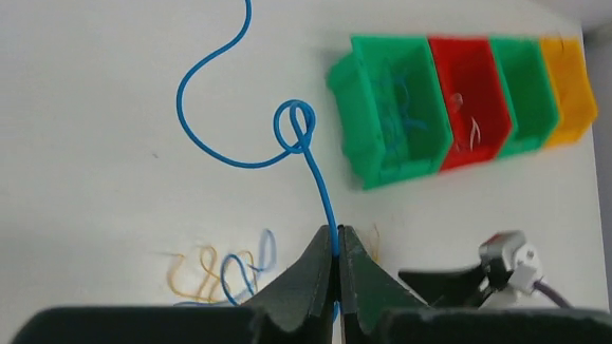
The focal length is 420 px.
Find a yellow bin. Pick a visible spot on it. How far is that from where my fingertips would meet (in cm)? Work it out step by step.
Where the fingertips would meet: at (336, 233), depth ≈ 14.9 cm
Yellow bin: at (562, 53), depth ≈ 73.3 cm
Ahead = object depth - fingertip depth = 73.3 - 14.9 = 58.4 cm
Right of the fingertips ≈ 39.7 cm
Down from the fingertips ≈ -25.4 cm
Distance = √(ahead² + right² + down²) = √(58.4² + 39.7² + (-25.4)²) = 75.0 cm
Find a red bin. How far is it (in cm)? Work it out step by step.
Position in the image: (476, 102)
Edge pixels: (466, 38), (478, 162)
Apparent size = √((478 - 466)² + (162 - 38)²) = 125 px
Real size ≈ 18.1 cm
Distance from the camera = focal length · real size / apparent size = 420 · 18.1 / 125 = 60.8 cm
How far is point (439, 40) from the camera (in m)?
0.571
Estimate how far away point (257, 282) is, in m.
0.459
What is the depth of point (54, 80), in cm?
39.2
